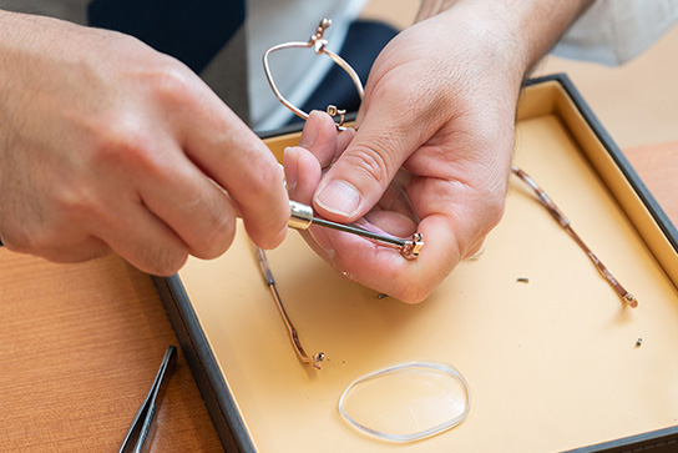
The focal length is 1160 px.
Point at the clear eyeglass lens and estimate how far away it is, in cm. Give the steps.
Location: (406, 401)
Endpoints: (339, 408), (469, 394)
Size in pixels = √((469 - 339)² + (408 - 394)²) = 131 px
True size ≈ 5.2 cm
Distance = focal length × true size / size in pixels = 1160 × 5.2 / 131 = 46.0 cm
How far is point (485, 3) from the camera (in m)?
0.561
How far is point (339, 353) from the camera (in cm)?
47.7
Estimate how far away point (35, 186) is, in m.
0.388
